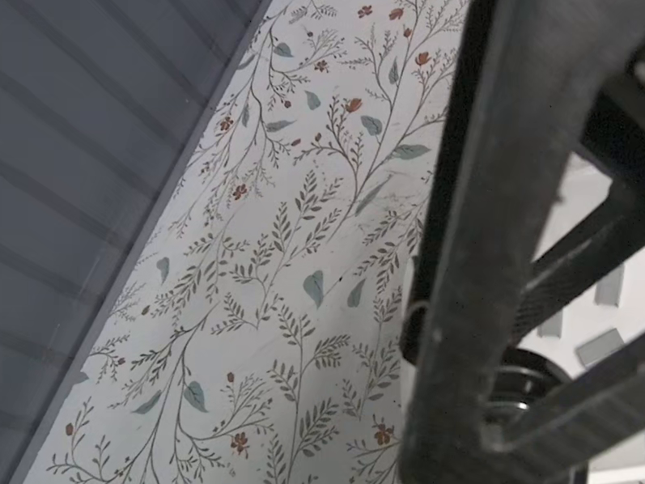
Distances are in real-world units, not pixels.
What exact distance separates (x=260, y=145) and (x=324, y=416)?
0.898 feet

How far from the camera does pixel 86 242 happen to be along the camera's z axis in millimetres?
600

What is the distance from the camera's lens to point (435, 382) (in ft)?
0.24

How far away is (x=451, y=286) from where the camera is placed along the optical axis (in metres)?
0.07

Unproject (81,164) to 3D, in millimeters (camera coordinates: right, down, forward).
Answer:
(-203, -61, 594)

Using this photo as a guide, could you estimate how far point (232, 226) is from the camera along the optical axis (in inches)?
21.07

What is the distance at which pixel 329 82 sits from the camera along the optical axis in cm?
56.3

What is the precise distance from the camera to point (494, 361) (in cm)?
7.0

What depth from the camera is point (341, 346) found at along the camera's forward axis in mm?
407

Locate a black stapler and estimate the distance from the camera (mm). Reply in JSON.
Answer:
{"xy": [476, 191], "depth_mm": 62}

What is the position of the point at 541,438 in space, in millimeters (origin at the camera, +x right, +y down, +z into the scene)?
(31, 27, 72)

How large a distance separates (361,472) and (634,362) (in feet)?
1.01

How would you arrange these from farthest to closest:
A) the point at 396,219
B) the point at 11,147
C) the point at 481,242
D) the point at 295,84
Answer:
the point at 295,84, the point at 11,147, the point at 396,219, the point at 481,242

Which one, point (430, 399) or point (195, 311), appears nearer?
point (430, 399)

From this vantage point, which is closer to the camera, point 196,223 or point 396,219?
point 396,219

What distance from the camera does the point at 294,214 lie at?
501 millimetres

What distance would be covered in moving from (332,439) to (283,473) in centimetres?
3.9

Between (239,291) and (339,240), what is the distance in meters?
0.09
